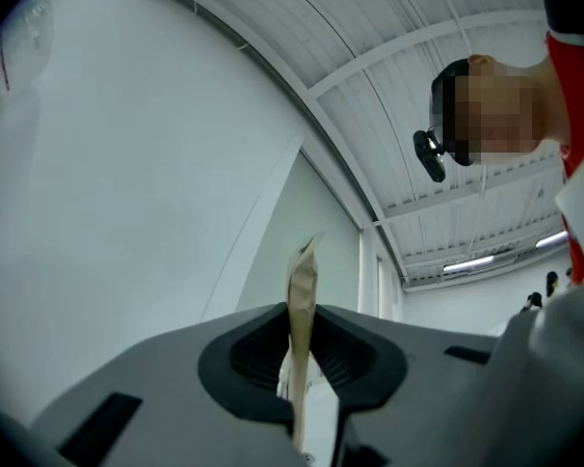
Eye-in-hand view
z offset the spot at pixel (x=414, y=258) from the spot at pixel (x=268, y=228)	6.9ft
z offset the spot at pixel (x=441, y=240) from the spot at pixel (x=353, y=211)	1.5ft
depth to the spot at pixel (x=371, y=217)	7.1ft
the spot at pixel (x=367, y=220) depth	6.6ft
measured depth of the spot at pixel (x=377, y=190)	6.4ft
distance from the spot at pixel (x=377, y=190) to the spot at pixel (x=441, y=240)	6.5ft
